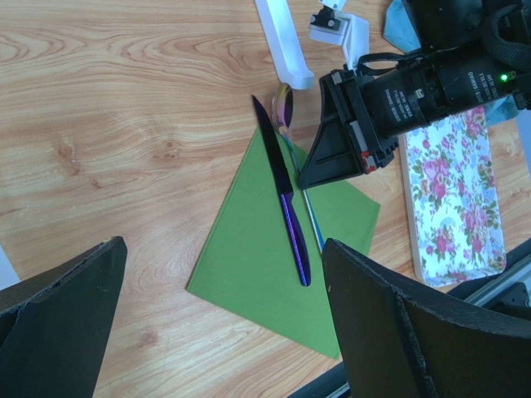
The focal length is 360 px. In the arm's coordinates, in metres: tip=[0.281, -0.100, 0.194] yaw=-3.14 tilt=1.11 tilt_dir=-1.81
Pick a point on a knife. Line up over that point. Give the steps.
Knife: pixel (286, 207)
Going straight down, the gripper lands at: (129, 257)
Gap right in the image ≈ 0.165 m
Gap up in the image ≈ 0.059 m
Image right, in the arm's axes = (cos(yaw), sin(yaw)) = (cos(-3.14), sin(-3.14)) = (-1.000, -0.002)
Image up, in the arm's axes = (-sin(yaw), cos(yaw)) = (0.002, -1.000)
Move = gap right · image right + gap up · image up = 0.165 · (-1.000, -0.002) + 0.059 · (0.002, -1.000) = (-0.165, -0.059) m
Goal = tip + move = (0.281, -0.100) + (-0.165, -0.059) = (0.116, -0.159) m
Length of the move = √((-0.165)² + (-0.059)²) = 0.175 m
Lined up before moving (within 0.02 m)? 0.175 ≥ 0.02, so no
